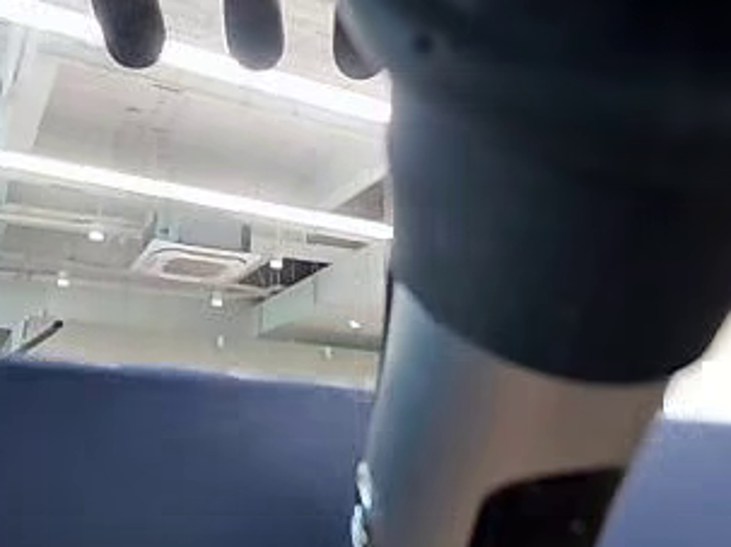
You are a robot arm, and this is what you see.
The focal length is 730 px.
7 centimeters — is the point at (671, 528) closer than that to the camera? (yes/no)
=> No.
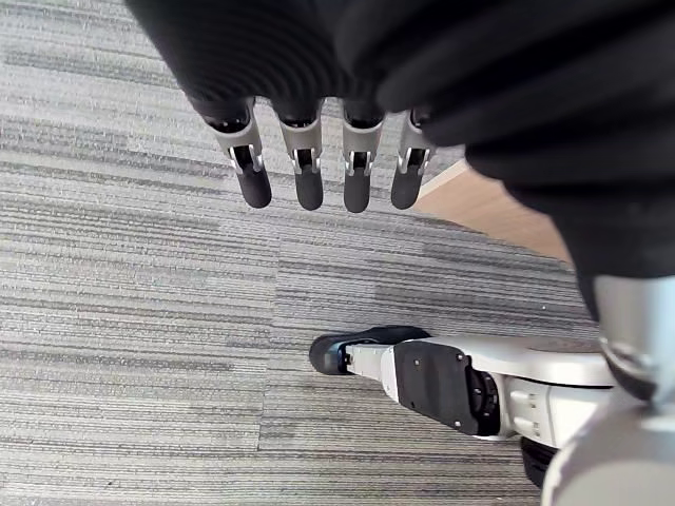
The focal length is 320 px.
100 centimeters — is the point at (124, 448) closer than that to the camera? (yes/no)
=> Yes.
